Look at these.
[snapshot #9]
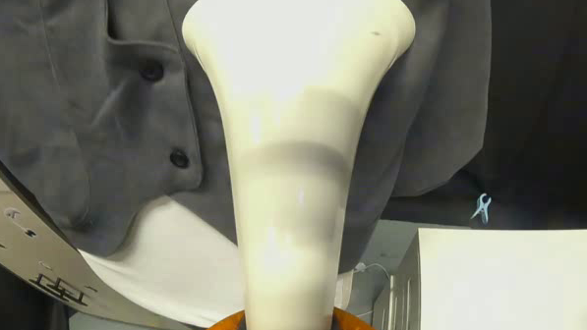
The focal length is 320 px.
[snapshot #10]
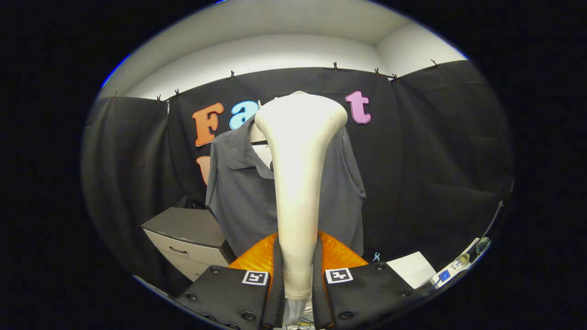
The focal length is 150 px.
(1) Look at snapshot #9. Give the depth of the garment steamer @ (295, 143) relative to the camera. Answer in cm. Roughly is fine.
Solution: 11 centimetres
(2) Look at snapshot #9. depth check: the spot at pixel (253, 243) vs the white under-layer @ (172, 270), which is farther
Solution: The white under-layer @ (172, 270)
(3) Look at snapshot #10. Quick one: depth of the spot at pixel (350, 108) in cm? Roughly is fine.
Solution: 103 centimetres
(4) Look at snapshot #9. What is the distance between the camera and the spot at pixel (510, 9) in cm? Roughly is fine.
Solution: 64 centimetres
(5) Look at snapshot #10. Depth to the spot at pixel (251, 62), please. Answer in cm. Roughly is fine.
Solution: 91 centimetres
